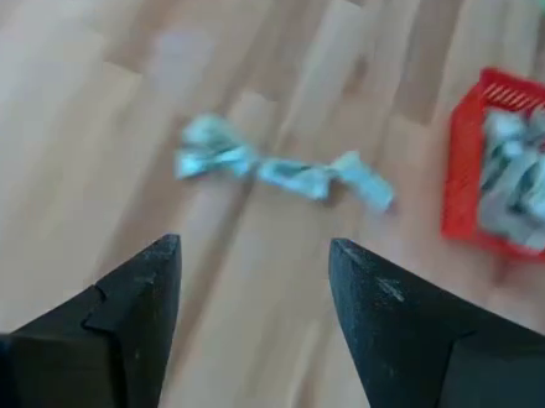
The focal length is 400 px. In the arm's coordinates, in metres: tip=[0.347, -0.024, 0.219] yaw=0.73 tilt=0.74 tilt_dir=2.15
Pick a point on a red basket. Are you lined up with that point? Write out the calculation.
Red basket: pixel (507, 92)
Spot straight below the gripper: (201, 315)
Offset right in the image ≈ 0.258 m
Offset up in the image ≈ 0.183 m
Image right, in the arm's axes = (cos(yaw), sin(yaw)) = (cos(0.73), sin(0.73)) = (0.745, 0.667)
Image up, in the arm's axes = (-sin(yaw), cos(yaw)) = (-0.667, 0.745)
Move = offset right × image right + offset up × image up = 0.258 × (0.745, 0.667) + 0.183 × (-0.667, 0.745) = (0.070, 0.308) m
New position = tip + move = (0.347, -0.024) + (0.070, 0.308) = (0.417, 0.284) m
Distance to move = √(0.070² + 0.308²) = 0.316 m
Lined up (within 0.02 m)? 0.316 ≥ 0.02, so no
